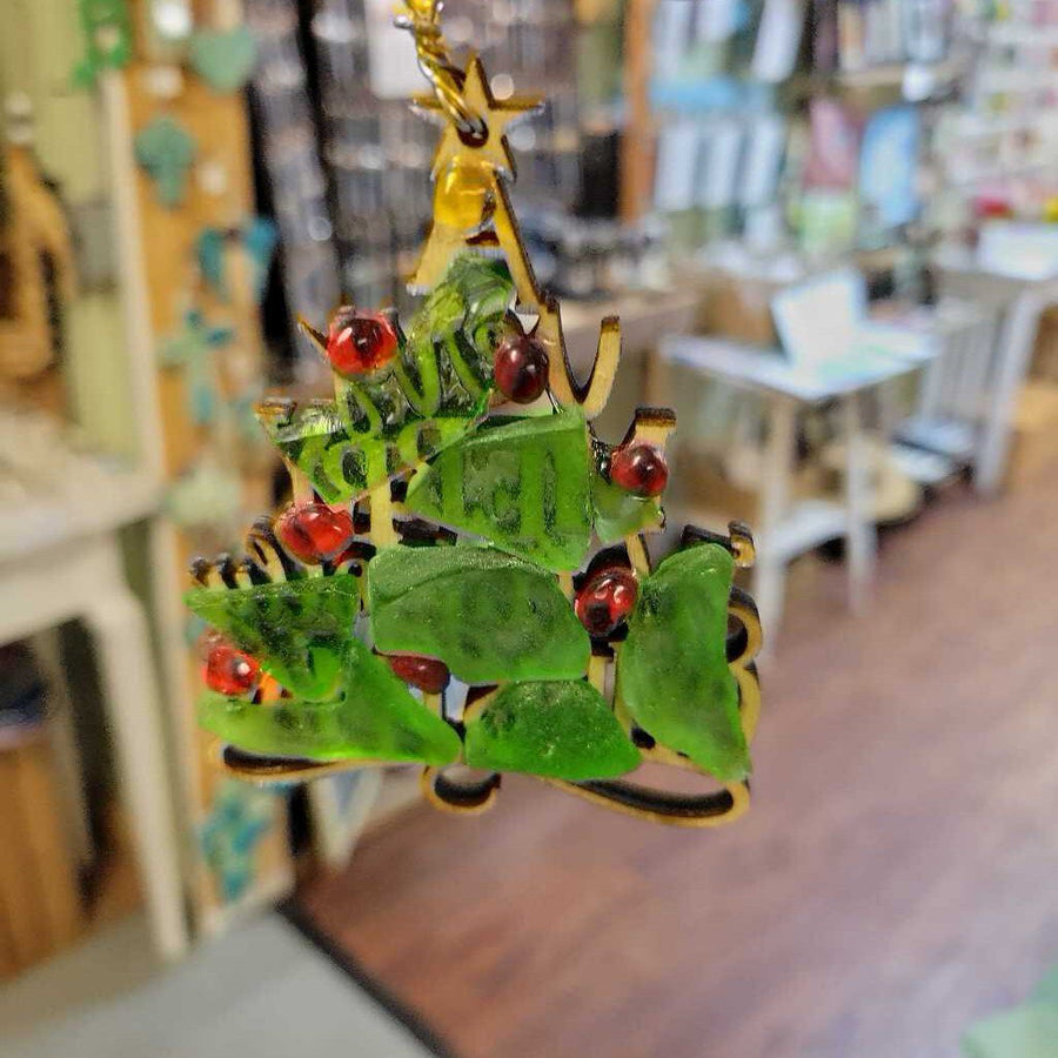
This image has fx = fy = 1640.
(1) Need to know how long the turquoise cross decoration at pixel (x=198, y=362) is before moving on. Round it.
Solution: 16 cm.
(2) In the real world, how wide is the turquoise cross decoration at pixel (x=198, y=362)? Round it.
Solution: 10 cm.
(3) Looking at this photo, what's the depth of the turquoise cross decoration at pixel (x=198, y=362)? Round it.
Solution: 233 cm.
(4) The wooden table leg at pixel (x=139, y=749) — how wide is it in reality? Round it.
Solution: 7 cm.
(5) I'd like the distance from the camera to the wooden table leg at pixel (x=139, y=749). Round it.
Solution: 249 cm.
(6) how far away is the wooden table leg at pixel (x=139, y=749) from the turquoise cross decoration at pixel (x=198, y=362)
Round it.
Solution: 61 cm.
